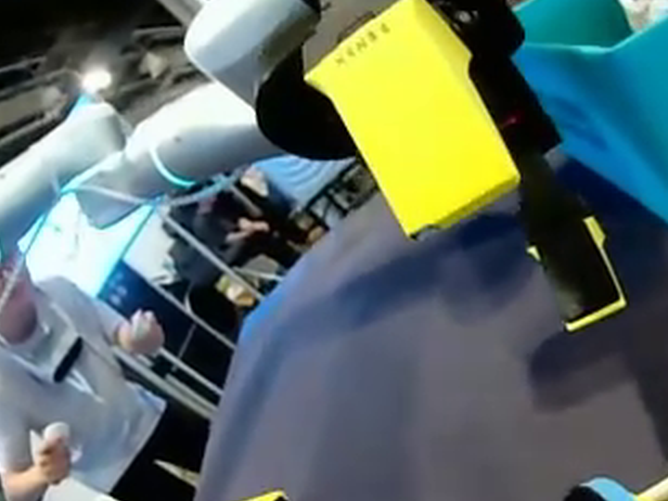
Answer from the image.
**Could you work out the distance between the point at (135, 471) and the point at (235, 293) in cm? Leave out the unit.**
290.3

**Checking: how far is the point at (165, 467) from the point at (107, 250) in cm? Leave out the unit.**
122.2

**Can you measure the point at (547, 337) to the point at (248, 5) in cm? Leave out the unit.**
29.9

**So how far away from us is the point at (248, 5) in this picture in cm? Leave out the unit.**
26.8

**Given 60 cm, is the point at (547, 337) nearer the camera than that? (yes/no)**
Yes

